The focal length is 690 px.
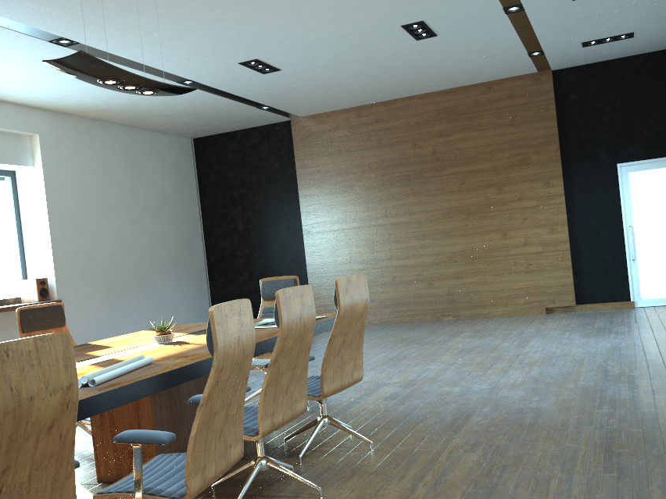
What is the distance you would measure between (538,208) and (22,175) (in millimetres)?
7564

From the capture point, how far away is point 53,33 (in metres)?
6.89

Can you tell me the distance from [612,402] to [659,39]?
6.47 meters

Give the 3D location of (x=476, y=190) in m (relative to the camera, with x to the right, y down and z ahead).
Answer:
(2.28, -0.94, 10.97)

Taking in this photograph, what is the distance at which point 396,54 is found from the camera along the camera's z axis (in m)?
8.82

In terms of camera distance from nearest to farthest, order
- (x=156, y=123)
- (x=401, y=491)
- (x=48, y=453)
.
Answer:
(x=48, y=453) < (x=401, y=491) < (x=156, y=123)

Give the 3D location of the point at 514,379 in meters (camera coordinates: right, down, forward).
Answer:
(1.60, 1.15, 6.03)

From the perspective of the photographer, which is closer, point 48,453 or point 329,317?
point 48,453

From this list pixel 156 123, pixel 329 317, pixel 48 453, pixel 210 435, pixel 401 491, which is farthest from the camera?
pixel 156 123

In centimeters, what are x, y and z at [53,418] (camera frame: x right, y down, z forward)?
(-84, 51, 210)

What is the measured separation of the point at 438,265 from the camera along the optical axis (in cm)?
1125

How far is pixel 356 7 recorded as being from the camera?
23.0 feet

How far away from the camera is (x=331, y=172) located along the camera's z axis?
11928 mm

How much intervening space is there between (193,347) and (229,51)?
474cm

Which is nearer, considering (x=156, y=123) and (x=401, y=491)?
(x=401, y=491)

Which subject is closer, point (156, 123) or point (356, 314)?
point (356, 314)

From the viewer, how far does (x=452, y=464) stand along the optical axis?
3926 millimetres

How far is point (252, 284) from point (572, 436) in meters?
9.02

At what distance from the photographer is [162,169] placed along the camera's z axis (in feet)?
40.0

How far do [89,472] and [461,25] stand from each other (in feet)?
19.8

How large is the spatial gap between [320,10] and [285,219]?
578 cm

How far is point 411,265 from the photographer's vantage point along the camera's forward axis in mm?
11423

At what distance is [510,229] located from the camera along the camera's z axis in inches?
425
